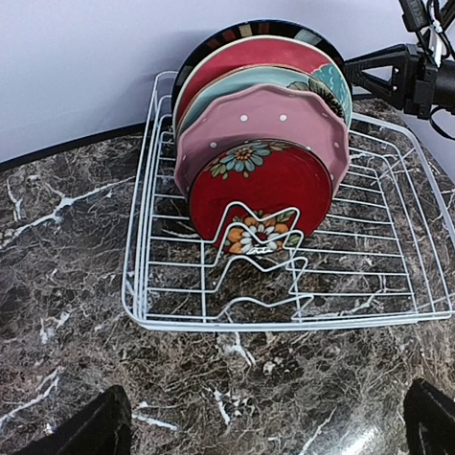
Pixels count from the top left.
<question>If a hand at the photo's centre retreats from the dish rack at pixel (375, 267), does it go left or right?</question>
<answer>left</answer>
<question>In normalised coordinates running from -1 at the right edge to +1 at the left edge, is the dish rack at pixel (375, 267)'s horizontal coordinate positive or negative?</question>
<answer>negative</answer>
